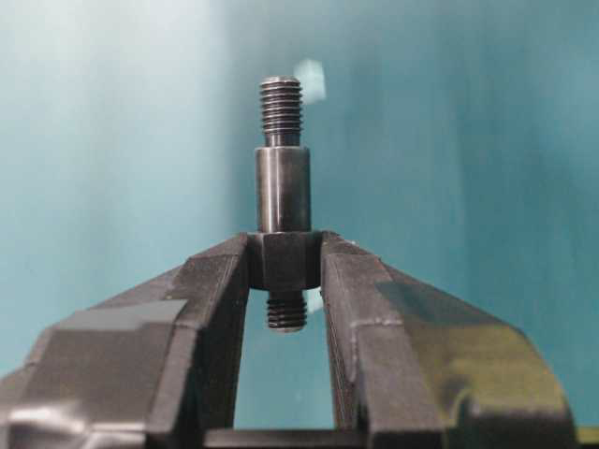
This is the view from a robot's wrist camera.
Query: What's the z-distance of the surface at (244, 354) from the camera in cm?
Result: Approximately 23.0 cm
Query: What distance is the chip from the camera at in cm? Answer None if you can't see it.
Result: None
Query: How far is the surface at (201, 178) from me, looking through this camera in cm?
Result: Approximately 24.3 cm
Query: What is the Euclidean distance between the surface at (158, 269) and the shaft near (283, 187) in cm? Answer None if you can't see it.
Result: Approximately 9.5 cm
